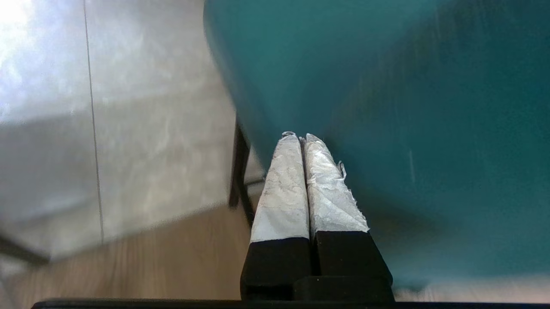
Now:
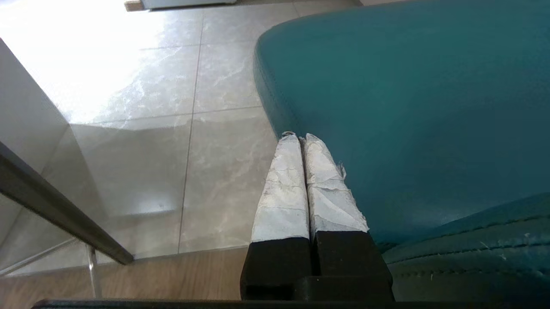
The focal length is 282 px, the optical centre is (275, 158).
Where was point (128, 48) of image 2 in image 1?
out of view
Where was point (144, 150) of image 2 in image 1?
[37, 142]
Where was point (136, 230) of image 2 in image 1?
[47, 228]
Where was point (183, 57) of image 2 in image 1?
[66, 33]
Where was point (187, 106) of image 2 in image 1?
[83, 88]
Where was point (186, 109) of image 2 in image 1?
[82, 91]
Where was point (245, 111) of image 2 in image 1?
[153, 89]
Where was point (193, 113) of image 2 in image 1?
[91, 95]
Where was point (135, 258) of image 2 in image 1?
[52, 255]
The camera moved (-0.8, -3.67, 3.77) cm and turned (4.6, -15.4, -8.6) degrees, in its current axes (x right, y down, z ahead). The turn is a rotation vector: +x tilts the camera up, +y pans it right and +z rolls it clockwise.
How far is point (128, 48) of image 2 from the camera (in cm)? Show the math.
Match in image 1: out of view, so can't triangulate
Depth by eye ≈ 149.7 cm
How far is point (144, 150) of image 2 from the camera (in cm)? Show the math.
Match in image 1: (37, 142)
Lens distortion: small
With the camera's turn undone = (37, 142) rotated by (-4.6, 15.4, 8.6) degrees = (148, 141)
Shift in y = 141 - 150 = -9 px, too small to triangulate
Depth by eye ≈ 101.5 cm
